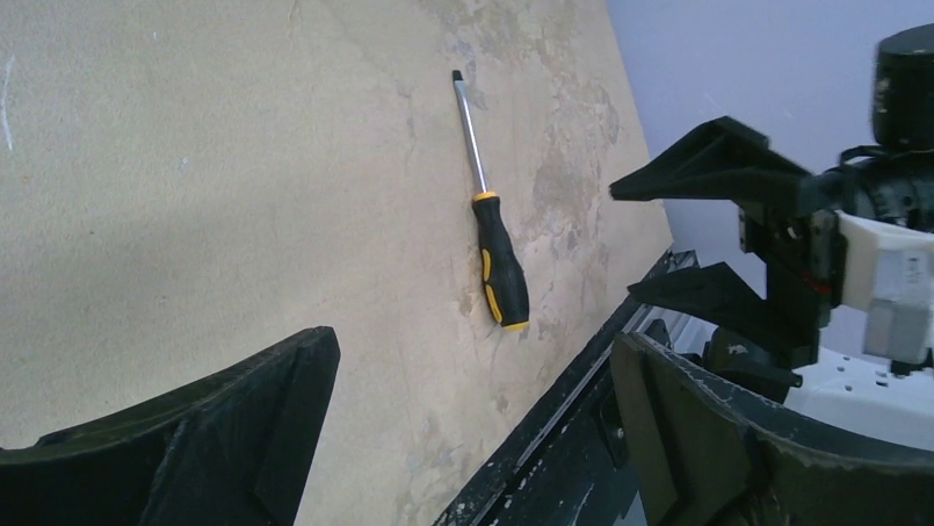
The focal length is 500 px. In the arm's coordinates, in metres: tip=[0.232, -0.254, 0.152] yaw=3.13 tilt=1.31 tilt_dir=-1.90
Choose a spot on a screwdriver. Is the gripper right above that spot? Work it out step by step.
Screwdriver: at (507, 296)
Going straight down, the gripper lands at: (254, 370)
Gap right in the image: about 0.160 m
Gap up in the image: about 0.064 m
Image right, in the arm's axes = (cos(yaw), sin(yaw)) = (cos(3.13), sin(3.13)) = (-1.000, 0.012)
Image up, in the arm's axes = (-sin(yaw), cos(yaw)) = (-0.012, -1.000)
Move = gap right * image right + gap up * image up = 0.160 * (-1.000, 0.012) + 0.064 * (-0.012, -1.000) = (-0.161, -0.062) m
Target = tip + move = (0.232, -0.254) + (-0.161, -0.062) = (0.071, -0.316) m
Distance to move = sqrt((-0.161)^2 + (-0.062)^2) = 0.173 m
Lined up (within 0.02 m)? 0.173 >= 0.02, so no
